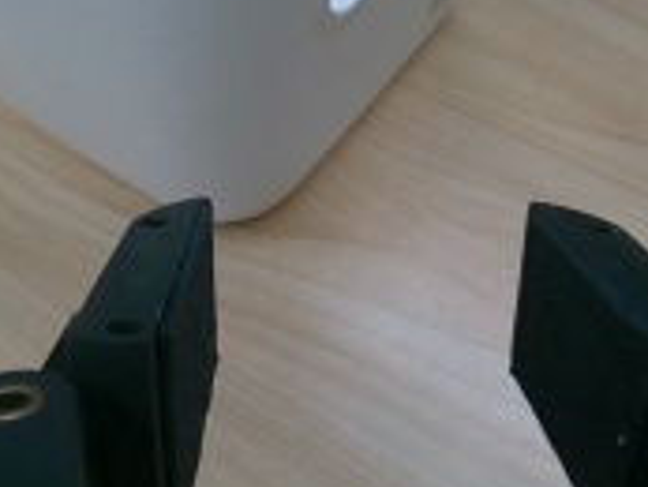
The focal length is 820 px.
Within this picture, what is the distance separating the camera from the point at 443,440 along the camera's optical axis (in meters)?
0.26

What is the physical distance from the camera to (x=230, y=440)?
256 mm

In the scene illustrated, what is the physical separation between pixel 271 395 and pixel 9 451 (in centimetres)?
20.3

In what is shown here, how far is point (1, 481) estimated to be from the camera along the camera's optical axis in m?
0.06

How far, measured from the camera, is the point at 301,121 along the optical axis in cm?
25.4

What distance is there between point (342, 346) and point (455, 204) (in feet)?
0.23

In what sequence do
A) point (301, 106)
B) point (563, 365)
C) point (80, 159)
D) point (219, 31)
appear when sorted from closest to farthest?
point (563, 365)
point (219, 31)
point (301, 106)
point (80, 159)

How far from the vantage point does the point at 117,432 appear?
7.6 centimetres

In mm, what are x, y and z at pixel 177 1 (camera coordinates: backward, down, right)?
(-185, -55, -33)

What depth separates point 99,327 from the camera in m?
0.08

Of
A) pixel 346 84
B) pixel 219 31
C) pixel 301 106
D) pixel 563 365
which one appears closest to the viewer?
pixel 563 365

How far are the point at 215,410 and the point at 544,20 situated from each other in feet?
0.70

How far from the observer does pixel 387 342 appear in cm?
27.4

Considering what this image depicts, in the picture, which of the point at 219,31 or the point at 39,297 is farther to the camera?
the point at 39,297

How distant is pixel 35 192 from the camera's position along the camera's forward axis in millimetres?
296

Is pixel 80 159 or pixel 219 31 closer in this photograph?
pixel 219 31

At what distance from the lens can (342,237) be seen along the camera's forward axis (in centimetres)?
29.2

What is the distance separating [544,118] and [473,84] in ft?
0.10

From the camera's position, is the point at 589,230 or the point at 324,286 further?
the point at 324,286

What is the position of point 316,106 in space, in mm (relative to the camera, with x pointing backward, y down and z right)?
(-257, -43, -3)

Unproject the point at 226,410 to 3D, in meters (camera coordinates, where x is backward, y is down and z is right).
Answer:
(-0.260, 0.053, -0.031)

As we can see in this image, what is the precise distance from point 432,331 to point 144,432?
0.680 ft

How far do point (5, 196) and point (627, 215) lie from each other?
0.748 feet
